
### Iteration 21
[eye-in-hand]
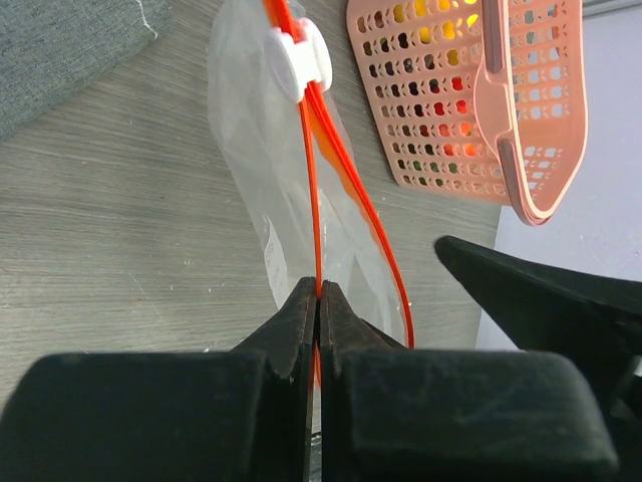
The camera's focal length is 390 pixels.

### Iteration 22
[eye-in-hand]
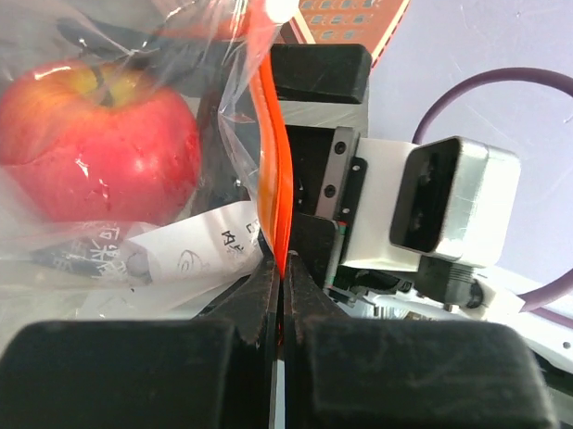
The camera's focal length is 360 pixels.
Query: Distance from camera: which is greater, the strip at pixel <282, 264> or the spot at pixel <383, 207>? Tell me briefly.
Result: The spot at pixel <383, 207>, it's more distant.
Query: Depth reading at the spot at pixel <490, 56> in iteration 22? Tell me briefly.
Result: Somewhere near 59.5 cm.
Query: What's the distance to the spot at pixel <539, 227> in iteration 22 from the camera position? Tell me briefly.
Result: I'd estimate 65.6 cm.
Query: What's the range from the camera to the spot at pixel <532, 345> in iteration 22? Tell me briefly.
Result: The camera is 29.1 cm from the spot at pixel <532, 345> in iteration 22.
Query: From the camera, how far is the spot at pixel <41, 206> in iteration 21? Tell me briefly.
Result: Roughly 24.7 cm from the viewpoint.
